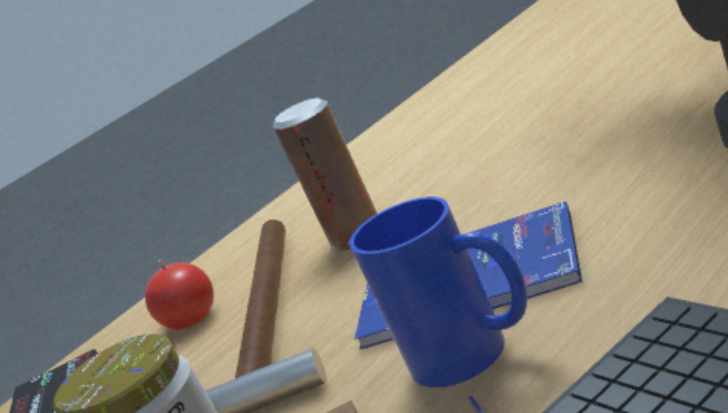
> Depth estimate for the hammer located at (258,342), please.
755 mm
> Depth estimate for pixel (617,85), please.
997 mm
> Depth estimate for the can located at (325,169), please.
870 mm
> Depth estimate for pixel (727,285), please.
608 mm
> Depth estimate for pixel (540,317), please.
665 mm
